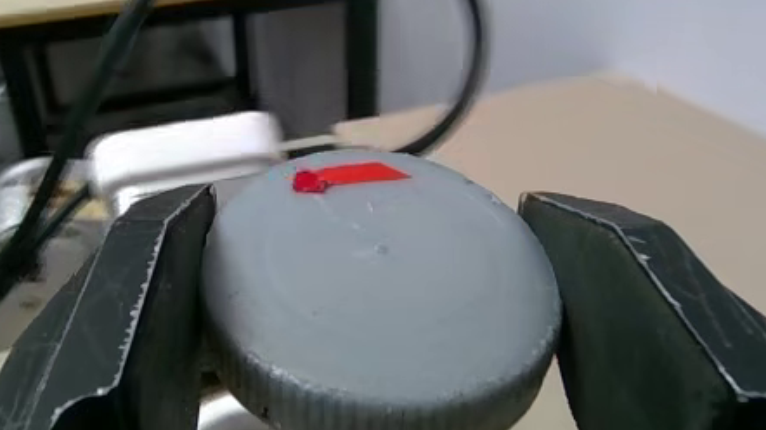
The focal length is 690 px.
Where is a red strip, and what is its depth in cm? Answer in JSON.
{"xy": [349, 174], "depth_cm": 10.2}
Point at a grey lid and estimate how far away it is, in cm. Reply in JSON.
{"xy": [383, 312], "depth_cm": 8.0}
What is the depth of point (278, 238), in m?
0.091
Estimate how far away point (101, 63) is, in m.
0.174
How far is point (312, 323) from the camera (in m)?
0.079
